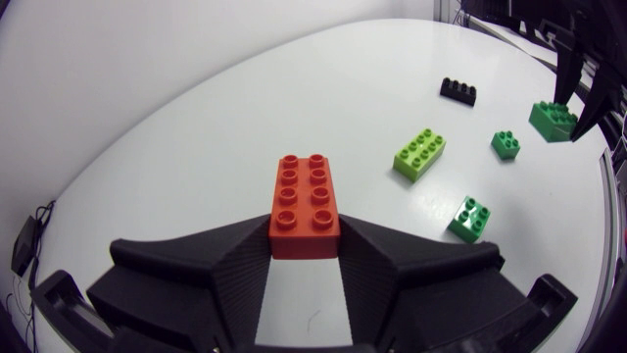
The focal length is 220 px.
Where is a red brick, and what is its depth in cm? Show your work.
Position in the image: (306, 205)
Opposite edges: (272, 206), (336, 206)
Size in pixels = 336 − 272 = 64 px
True size ≈ 3.1 cm
Depth = focal length × true size ÷ size in pixels = 220 × 3.1 ÷ 64 = 10.7 cm
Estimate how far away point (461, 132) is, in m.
0.240
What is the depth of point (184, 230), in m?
0.216
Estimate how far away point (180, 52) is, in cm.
44.1
